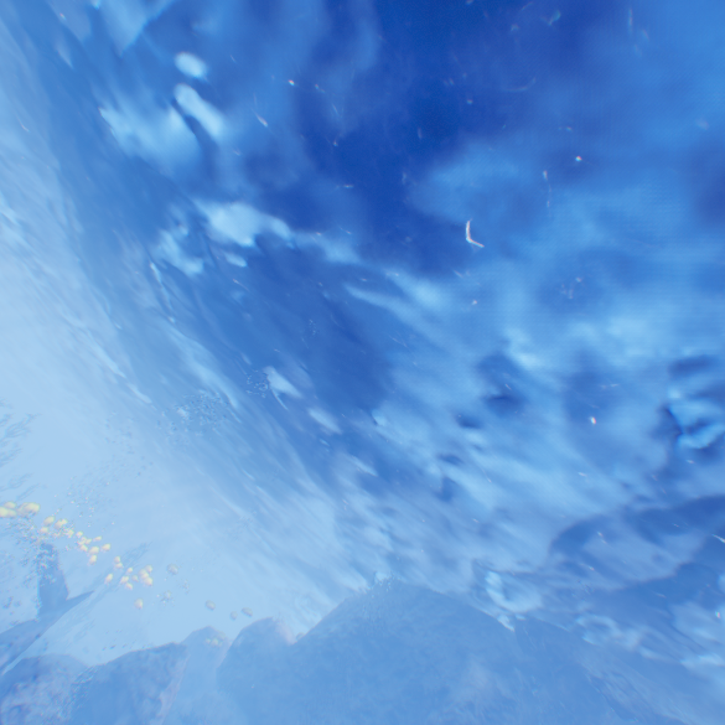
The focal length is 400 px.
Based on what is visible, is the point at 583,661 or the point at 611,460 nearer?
the point at 611,460

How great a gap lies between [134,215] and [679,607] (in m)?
19.5

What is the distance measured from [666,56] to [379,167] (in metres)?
4.27

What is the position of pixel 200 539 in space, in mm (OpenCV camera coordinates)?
(-21497, 23530, 51757)

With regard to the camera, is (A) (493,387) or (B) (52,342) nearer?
(A) (493,387)

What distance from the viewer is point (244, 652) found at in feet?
62.8

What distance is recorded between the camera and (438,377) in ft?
32.3

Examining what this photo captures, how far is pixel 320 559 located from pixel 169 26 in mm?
25895

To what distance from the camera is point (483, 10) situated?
5.44 metres

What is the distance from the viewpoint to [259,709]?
17055 mm

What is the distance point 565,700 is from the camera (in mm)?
12825

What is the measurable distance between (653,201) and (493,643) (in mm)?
16567

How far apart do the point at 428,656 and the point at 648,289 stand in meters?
16.4

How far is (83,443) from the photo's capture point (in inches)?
2436

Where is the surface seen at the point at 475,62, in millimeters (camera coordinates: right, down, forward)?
(1614, -4285, 5810)

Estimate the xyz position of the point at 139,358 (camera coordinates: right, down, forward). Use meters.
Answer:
(-12.45, -0.17, 22.08)

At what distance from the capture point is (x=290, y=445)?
56.8 feet

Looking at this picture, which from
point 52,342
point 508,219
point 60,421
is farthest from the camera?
point 60,421

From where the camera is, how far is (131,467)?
46690 millimetres

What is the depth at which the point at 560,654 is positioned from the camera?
1309 centimetres

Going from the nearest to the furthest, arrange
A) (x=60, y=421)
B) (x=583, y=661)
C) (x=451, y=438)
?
(x=451, y=438) → (x=583, y=661) → (x=60, y=421)

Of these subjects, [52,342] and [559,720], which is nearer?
[559,720]

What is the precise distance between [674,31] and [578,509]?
919 cm
